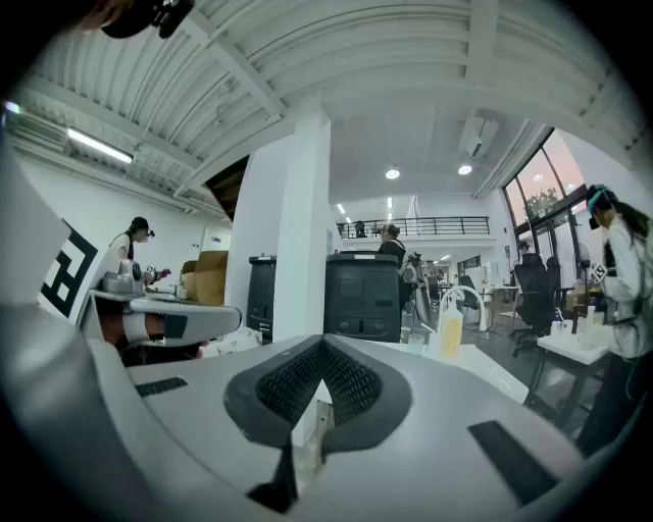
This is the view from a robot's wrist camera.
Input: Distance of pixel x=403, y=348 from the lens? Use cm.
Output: 69.5 cm
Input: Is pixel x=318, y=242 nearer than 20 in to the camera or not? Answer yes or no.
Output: No
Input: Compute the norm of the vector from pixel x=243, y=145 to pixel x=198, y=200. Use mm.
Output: 2231 mm
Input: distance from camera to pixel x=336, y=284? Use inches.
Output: 40.5 in
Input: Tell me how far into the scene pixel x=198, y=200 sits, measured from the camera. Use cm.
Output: 271.9 cm
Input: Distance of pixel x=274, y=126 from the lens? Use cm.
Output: 126.1 cm
